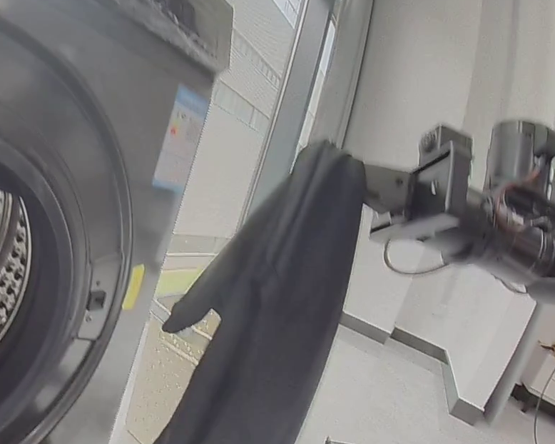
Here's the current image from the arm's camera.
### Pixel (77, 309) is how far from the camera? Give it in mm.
332 millimetres.

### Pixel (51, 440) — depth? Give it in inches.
13.2 inches.

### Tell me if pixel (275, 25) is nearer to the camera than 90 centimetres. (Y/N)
N.

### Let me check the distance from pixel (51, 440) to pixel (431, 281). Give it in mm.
2660 millimetres.

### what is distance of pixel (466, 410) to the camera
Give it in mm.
1670 millimetres.

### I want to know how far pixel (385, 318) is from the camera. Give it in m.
2.439 metres.

